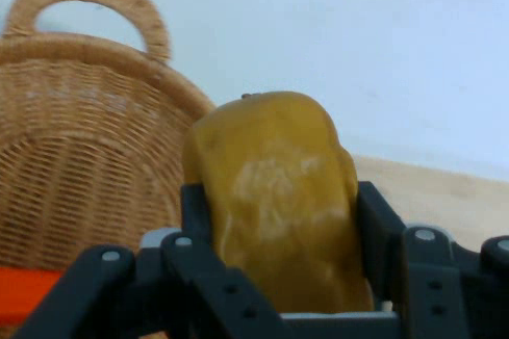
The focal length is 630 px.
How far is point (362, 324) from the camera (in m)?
0.117
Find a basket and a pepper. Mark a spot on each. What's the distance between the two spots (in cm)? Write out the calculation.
Basket: pixel (31, 145), depth ≈ 46.3 cm
Pepper: pixel (272, 164), depth ≈ 17.7 cm
Gap across the image ≈ 13.3 cm
Depth gap = 46.3 - 17.7 = 28.6 cm
Straight-line distance = √(gap across the image² + depth gap²) = √(13.3² + 28.6²) = 31.5 cm
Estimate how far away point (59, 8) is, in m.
0.514
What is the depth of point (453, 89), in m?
0.519
